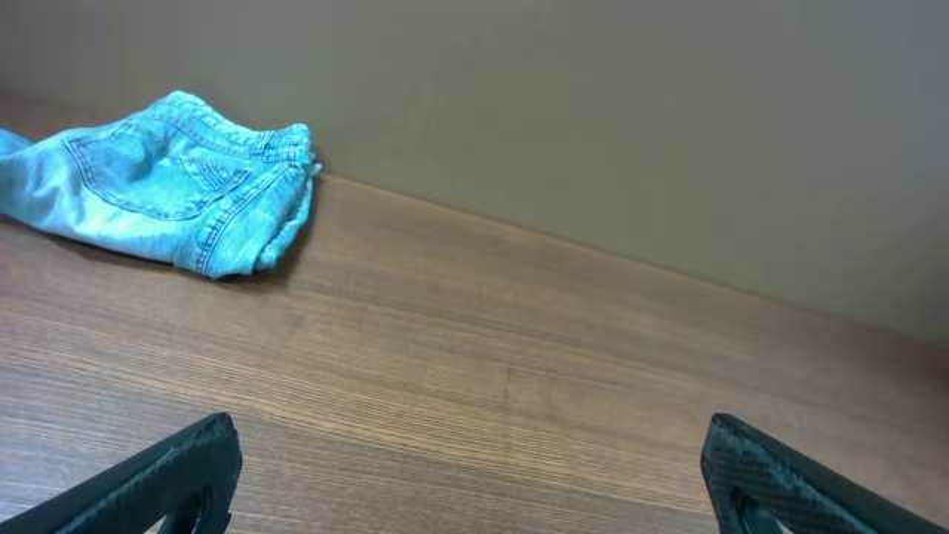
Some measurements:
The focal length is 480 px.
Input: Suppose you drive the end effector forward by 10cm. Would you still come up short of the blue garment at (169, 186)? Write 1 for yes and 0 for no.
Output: 1
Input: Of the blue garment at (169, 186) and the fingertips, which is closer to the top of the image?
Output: the blue garment at (169, 186)
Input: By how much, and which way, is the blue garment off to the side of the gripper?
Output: left: 27cm
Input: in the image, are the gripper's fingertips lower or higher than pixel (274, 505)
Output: higher
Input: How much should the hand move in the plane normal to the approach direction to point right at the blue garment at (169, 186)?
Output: left: 27cm; down: 5cm
